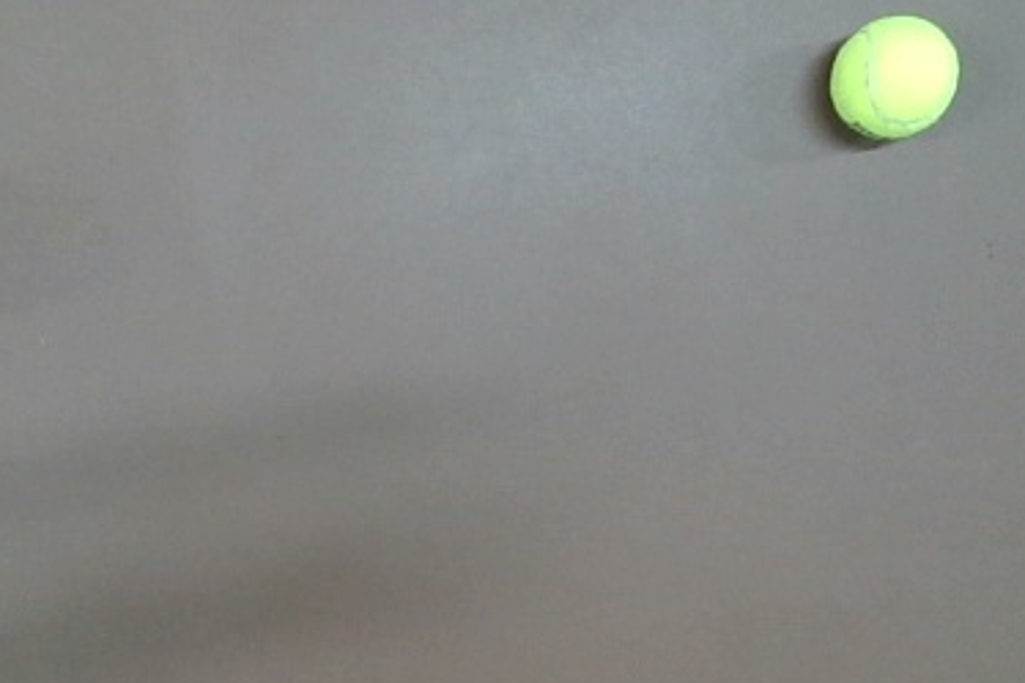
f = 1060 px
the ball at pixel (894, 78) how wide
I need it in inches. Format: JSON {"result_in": 2.6}
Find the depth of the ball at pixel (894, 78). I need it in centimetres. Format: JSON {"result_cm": 56.6}
